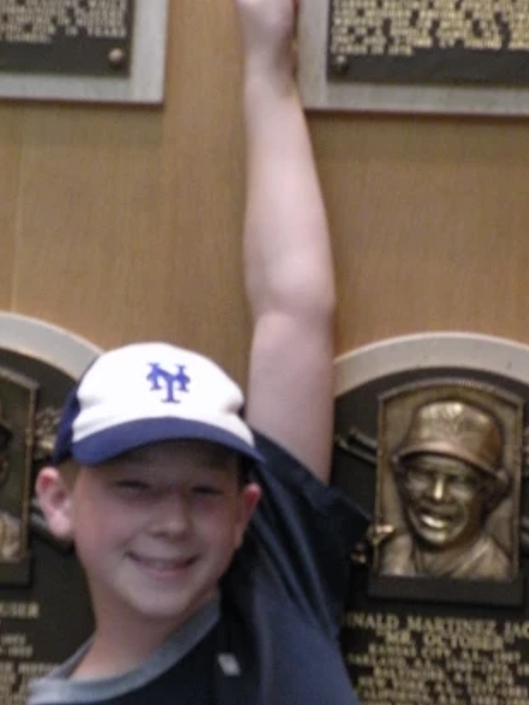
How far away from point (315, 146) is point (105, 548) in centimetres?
76

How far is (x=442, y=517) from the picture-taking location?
2737mm

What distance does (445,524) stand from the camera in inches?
108

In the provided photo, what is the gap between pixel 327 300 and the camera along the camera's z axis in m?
2.74

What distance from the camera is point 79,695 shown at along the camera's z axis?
94.1 inches

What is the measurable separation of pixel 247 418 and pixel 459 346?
33 centimetres

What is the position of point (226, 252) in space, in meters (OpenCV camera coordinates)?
(-0.05, -0.15, 2.86)

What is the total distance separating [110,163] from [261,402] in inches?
18.3

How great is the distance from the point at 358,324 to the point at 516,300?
23 centimetres

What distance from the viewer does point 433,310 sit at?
9.22ft

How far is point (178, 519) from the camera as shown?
2345 millimetres

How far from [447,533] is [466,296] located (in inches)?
13.4

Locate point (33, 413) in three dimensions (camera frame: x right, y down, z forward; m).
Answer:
(-0.33, 0.09, 2.83)

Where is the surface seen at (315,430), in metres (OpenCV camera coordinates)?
(0.07, 0.11, 2.69)

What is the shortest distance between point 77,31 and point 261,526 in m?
0.78

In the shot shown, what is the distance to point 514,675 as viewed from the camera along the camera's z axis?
2737mm

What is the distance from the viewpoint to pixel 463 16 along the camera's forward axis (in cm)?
278

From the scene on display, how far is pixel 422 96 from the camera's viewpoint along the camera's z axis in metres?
2.80
